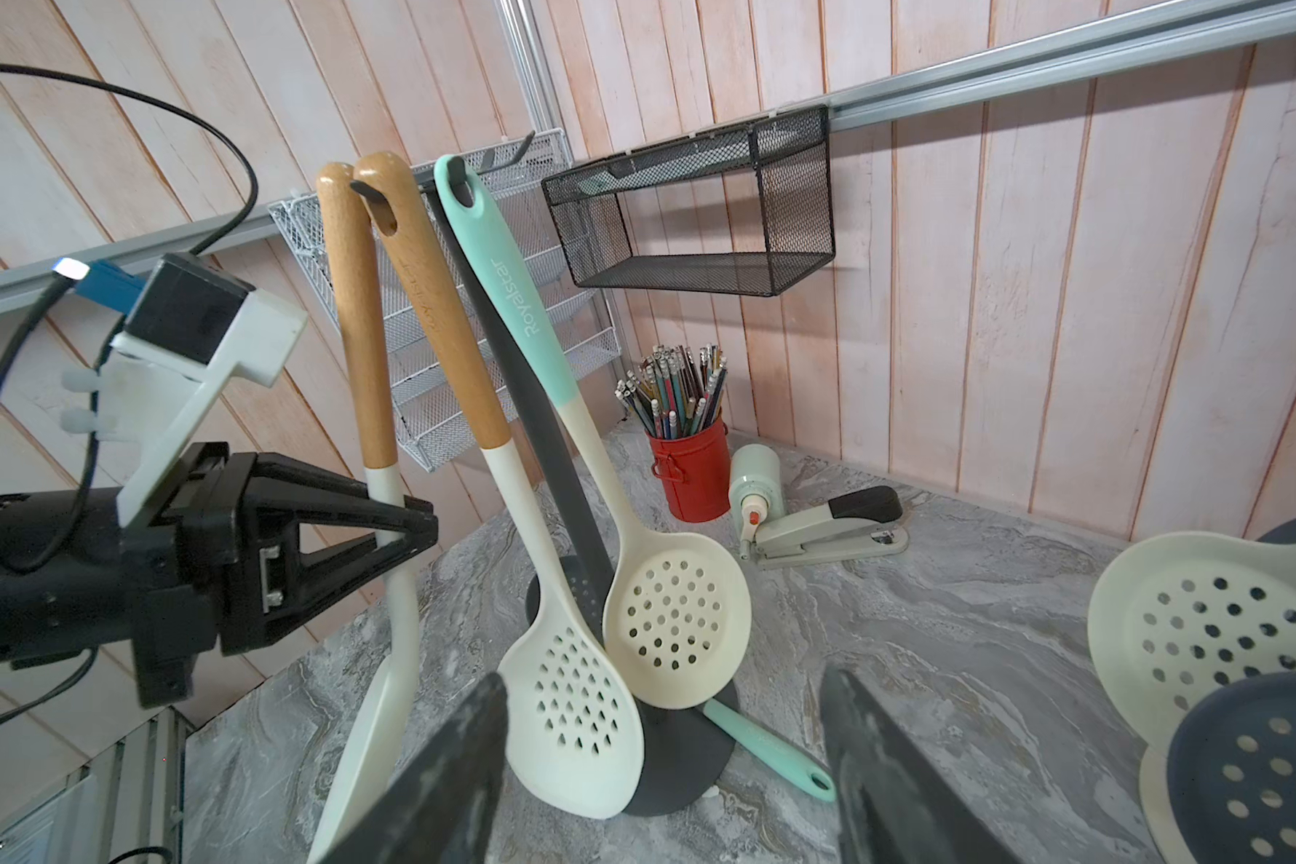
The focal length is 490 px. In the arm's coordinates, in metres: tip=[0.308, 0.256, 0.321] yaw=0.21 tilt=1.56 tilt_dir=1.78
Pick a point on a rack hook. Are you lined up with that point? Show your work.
Rack hook: at (362, 188)
Spot straight below the gripper: below the picture
Error right in the picture ≈ -0.100 m
Error up in the picture ≈ 0.147 m
Picture right, in the arm's axes = (cos(yaw), sin(yaw)) = (cos(0.21), sin(0.21)) = (0.978, 0.208)
Picture up, in the arm's axes = (-sin(yaw), cos(yaw)) = (-0.208, 0.978)
Move = error right * picture right + error up * picture up = -0.100 * (0.978, 0.208) + 0.147 * (-0.208, 0.978) = (-0.128, 0.123) m
Target = tip + move = (0.308, 0.256) + (-0.128, 0.123) = (0.180, 0.379) m
Distance to move = sqrt((-0.128)^2 + 0.123^2) = 0.178 m
Lined up (within 0.02 m)? 0.178 >= 0.02, so no
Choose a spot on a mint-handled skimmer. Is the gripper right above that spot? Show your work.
Mint-handled skimmer: at (680, 618)
Spot straight below the gripper: below the picture
Error right in the picture ≈ -0.038 m
Error up in the picture ≈ 0.176 m
Picture right, in the arm's axes = (cos(yaw), sin(yaw)) = (cos(0.21), sin(0.21)) = (0.978, 0.208)
Picture up, in the arm's axes = (-sin(yaw), cos(yaw)) = (-0.208, 0.978)
Move = error right * picture right + error up * picture up = -0.038 * (0.978, 0.208) + 0.176 * (-0.208, 0.978) = (-0.074, 0.164) m
Target = tip + move = (0.308, 0.256) + (-0.074, 0.164) = (0.234, 0.420) m
Distance to move = sqrt((-0.074)^2 + 0.164^2) = 0.180 m
Lined up (within 0.02 m)? 0.180 >= 0.02, so no
